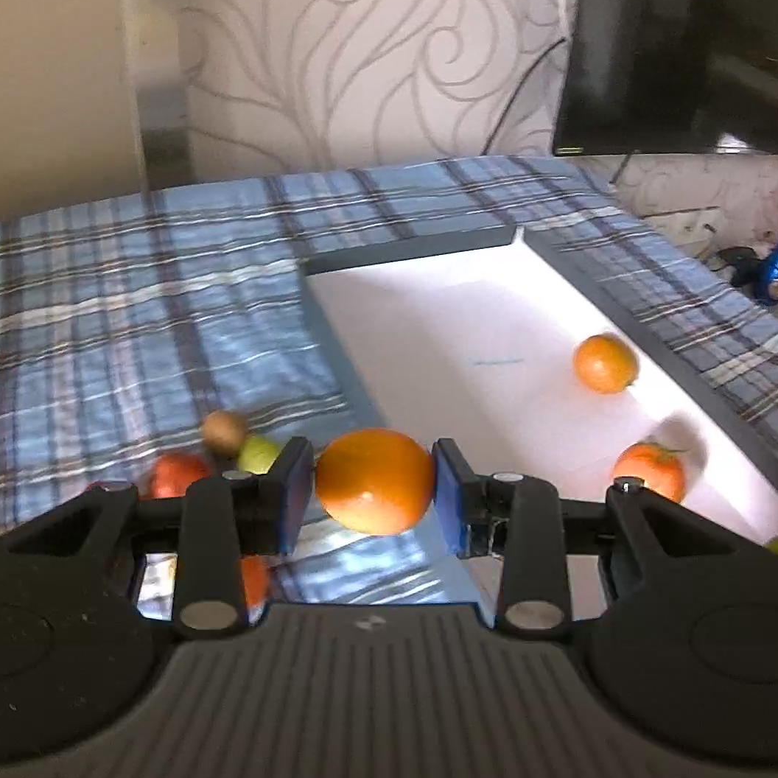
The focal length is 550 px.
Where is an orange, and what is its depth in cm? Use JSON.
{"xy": [376, 477], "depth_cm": 12.9}
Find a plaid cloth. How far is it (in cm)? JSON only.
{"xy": [81, 337], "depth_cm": 32.9}
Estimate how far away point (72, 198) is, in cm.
49.7
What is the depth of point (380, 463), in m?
0.130
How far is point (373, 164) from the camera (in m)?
0.681
